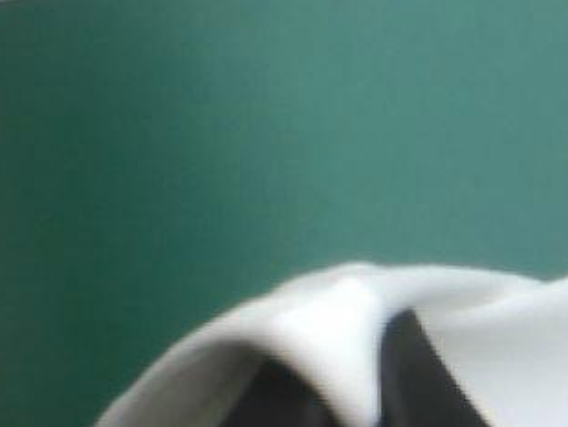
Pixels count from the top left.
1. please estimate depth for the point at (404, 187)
551 mm
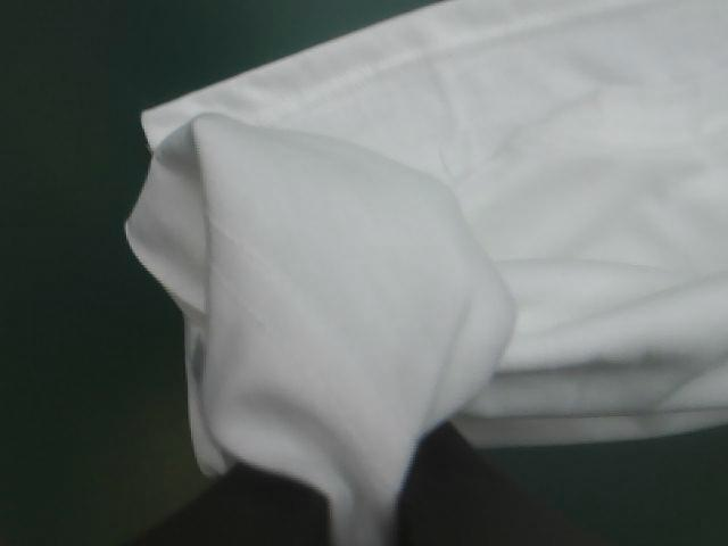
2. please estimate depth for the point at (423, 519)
63 mm
